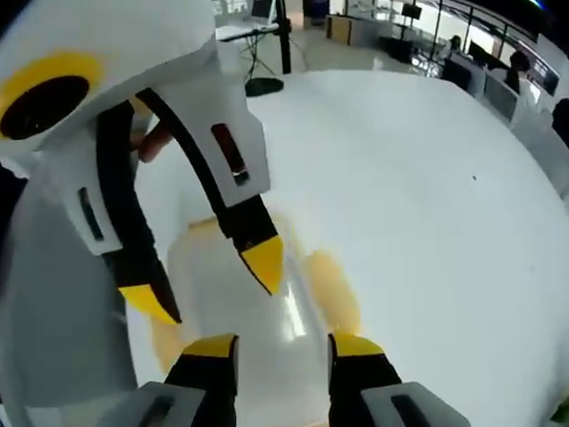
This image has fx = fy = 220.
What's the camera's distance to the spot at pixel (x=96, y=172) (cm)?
Somewhere near 6.5 centimetres.
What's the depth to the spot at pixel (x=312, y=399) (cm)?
14.5 centimetres, roughly.
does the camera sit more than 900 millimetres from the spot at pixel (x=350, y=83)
No
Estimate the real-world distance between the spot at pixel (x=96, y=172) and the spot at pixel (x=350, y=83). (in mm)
Best guess: 610 millimetres.
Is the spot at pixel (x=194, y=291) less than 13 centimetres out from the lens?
No
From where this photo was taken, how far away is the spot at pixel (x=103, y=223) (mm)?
74 millimetres, roughly.
